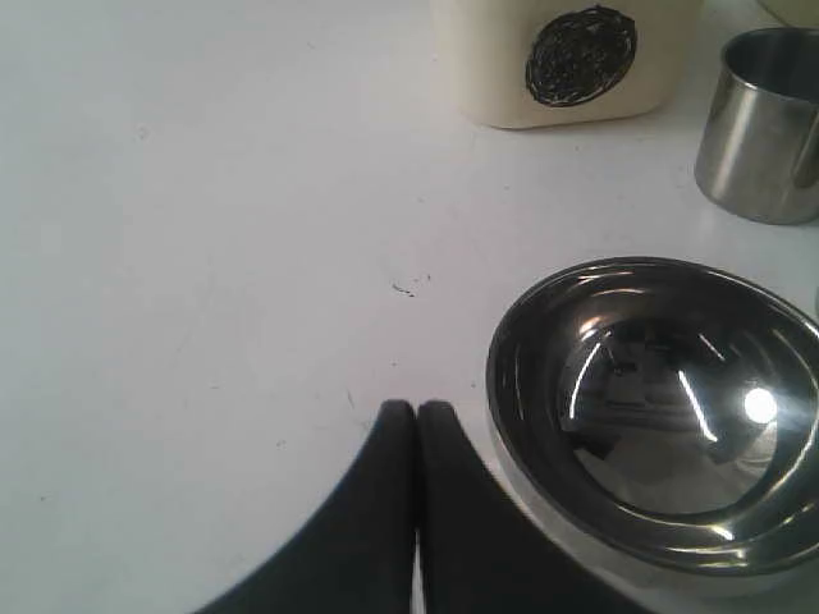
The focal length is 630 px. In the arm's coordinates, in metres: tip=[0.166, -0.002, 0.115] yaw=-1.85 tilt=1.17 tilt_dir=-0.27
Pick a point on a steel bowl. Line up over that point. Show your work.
Steel bowl: at (658, 411)
Where the gripper would land: below the image
Offset right in the image ≈ 0.093 m
Offset up in the image ≈ 0.076 m
Image right, in the arm's axes = (cos(yaw), sin(yaw)) = (cos(-1.85), sin(-1.85)) = (-0.276, -0.961)
Image up, in the arm's axes = (-sin(yaw), cos(yaw)) = (0.961, -0.276)
Move = offset right × image right + offset up × image up = 0.093 × (-0.276, -0.961) + 0.076 × (0.961, -0.276) = (0.047, -0.110) m
Target = tip + move = (0.166, -0.002) + (0.047, -0.110) = (0.213, -0.112) m
Distance to move = √(0.047² + (-0.110)²) = 0.120 m
Already lined up (within 0.02 m)? 0.120 ≥ 0.02, so no
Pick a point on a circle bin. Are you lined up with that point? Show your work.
Circle bin: at (570, 58)
Where the gripper would land: below the image
Offset right in the image ≈ 0.094 m
Offset up in the image ≈ 0.301 m
Image right, in the arm's axes = (cos(yaw), sin(yaw)) = (cos(-1.85), sin(-1.85)) = (-0.276, -0.961)
Image up, in the arm's axes = (-sin(yaw), cos(yaw)) = (0.961, -0.276)
Move = offset right × image right + offset up × image up = 0.094 × (-0.276, -0.961) + 0.301 × (0.961, -0.276) = (0.263, -0.173) m
Target = tip + move = (0.166, -0.002) + (0.263, -0.173) = (0.429, -0.175) m
Distance to move = √(0.263² + (-0.173)²) = 0.315 m
Lined up (within 0.02 m)? 0.315 ≥ 0.02, so no
